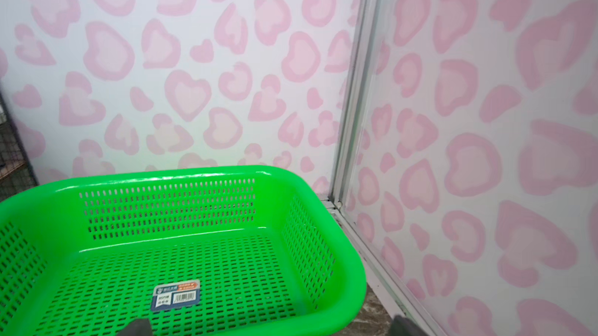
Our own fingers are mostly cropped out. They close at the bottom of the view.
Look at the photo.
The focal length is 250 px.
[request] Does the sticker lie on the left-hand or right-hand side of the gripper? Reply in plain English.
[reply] Left, no doubt.
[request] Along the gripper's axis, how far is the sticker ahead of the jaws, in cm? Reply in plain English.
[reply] Something like 15.4 cm.
